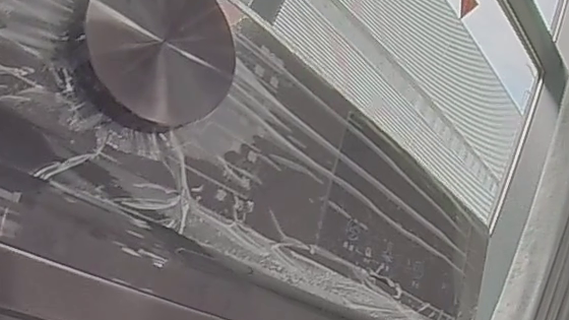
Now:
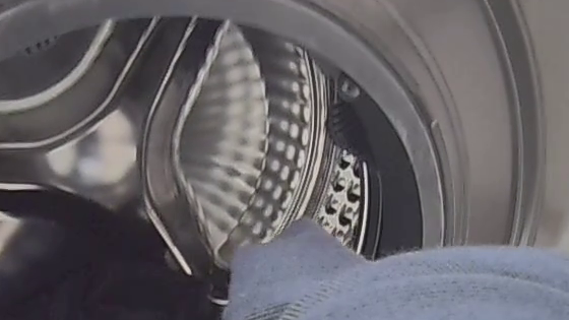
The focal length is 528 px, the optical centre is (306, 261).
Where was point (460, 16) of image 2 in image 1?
out of view
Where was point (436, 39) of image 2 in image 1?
out of view
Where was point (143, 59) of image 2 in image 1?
out of view
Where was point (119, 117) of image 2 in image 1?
out of view
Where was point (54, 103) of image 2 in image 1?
out of view
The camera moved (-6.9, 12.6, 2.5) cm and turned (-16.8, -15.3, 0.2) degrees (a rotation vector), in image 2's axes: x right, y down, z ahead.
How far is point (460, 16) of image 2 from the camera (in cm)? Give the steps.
Match in image 1: out of view, so can't triangulate
Depth by eye ≈ 22.9 cm
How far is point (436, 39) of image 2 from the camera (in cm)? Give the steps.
Match in image 1: out of view, so can't triangulate
Depth by eye ≈ 23.1 cm
